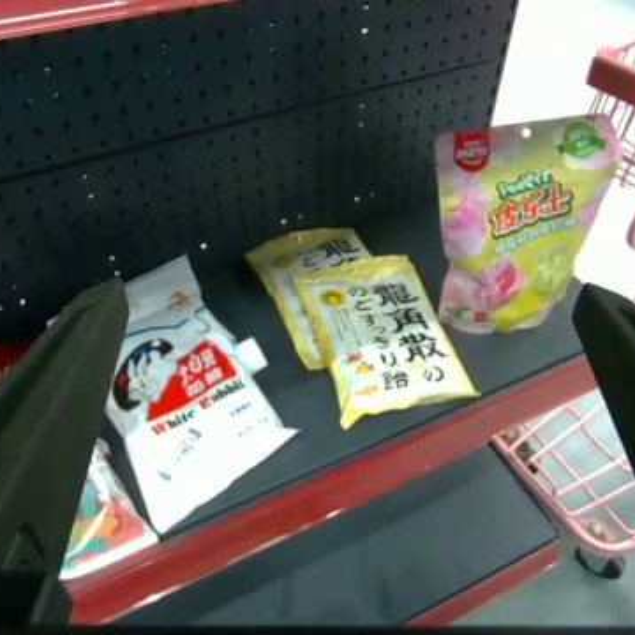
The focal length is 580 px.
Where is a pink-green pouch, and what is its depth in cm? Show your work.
Position in the image: (522, 223)
Edge pixels: (527, 121), (530, 326)
Apparent size = √((530 − 527)² + (326 − 121)²) = 205 px
Real size ≈ 20.1 cm
Depth = focal length × real size ÷ apparent size = 580 × 20.1 ÷ 205 = 56.9 cm
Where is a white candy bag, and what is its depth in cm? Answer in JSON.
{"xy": [189, 397], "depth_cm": 49.3}
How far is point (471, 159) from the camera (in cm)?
50.2
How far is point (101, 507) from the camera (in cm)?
44.5
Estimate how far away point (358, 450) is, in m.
0.503
